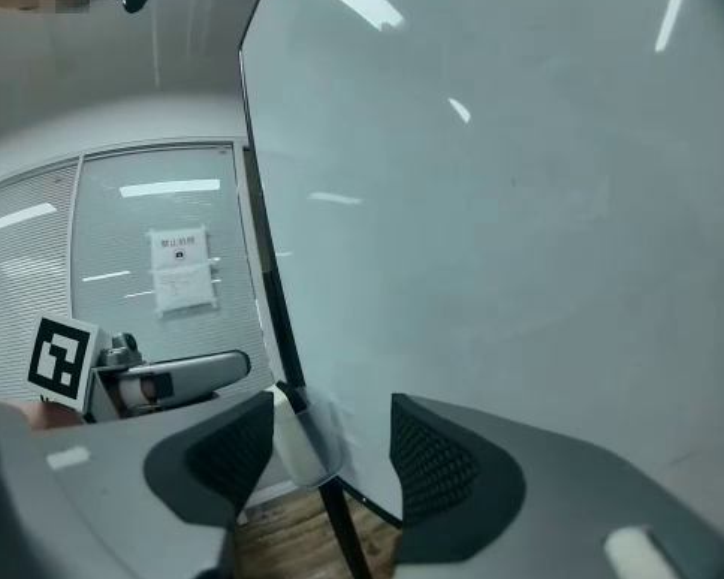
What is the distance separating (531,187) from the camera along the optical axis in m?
0.08

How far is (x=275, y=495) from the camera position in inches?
39.92

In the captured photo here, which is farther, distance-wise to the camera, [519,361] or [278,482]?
[278,482]

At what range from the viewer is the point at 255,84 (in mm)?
280

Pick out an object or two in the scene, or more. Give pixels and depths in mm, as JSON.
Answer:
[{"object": "paper notice", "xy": [184, 270], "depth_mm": 1000}]

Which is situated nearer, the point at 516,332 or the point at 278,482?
the point at 516,332

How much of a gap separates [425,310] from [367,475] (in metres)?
0.21

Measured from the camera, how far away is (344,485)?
254 mm

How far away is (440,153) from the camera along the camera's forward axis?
111mm

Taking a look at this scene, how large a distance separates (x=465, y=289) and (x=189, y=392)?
0.20 meters

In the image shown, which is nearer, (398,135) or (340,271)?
(398,135)

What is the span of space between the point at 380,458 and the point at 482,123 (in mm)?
266

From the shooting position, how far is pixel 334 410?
9.37 inches

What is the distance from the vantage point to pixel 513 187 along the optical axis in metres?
0.09

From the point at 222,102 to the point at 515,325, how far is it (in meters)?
2.19

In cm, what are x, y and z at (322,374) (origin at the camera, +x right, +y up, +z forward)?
(-4.5, -10.0, 25.1)

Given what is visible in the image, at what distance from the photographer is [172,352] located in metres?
0.90

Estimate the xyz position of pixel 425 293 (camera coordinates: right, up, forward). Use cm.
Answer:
(3.8, -0.3, 13.6)
